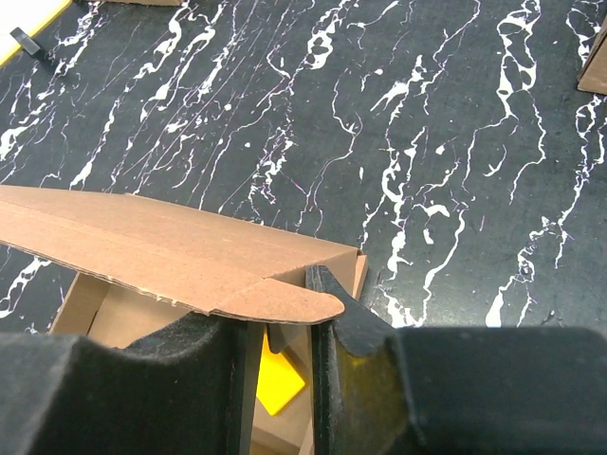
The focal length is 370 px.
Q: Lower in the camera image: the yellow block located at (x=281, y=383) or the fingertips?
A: In the camera image, the yellow block located at (x=281, y=383) appears lower than the fingertips.
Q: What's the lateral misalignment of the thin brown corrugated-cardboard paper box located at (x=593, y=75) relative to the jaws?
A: Lining my fingers up with the thin brown corrugated-cardboard paper box located at (x=593, y=75) takes a sideways move of 20.6 cm right.
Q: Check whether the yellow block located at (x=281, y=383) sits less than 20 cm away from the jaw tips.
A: yep
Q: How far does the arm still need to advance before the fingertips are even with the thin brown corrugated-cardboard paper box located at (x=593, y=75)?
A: Looking down the gripper's axis, the fingertips are behind the thin brown corrugated-cardboard paper box located at (x=593, y=75) by 15.4 cm.
